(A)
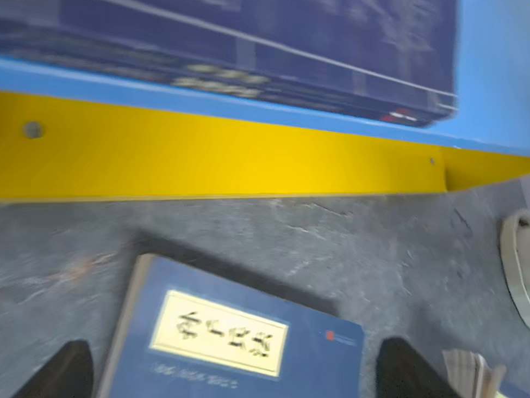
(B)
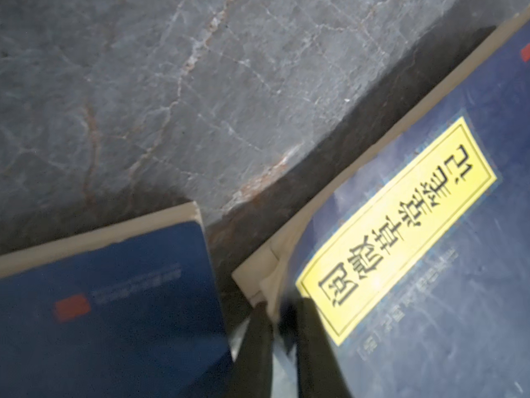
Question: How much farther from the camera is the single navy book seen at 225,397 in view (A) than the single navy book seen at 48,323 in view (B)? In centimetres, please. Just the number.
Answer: 15.0

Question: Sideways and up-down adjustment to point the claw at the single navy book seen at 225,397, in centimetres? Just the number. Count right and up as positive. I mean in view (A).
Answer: (0.0, -13.3)

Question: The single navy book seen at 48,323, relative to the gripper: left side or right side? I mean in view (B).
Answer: left

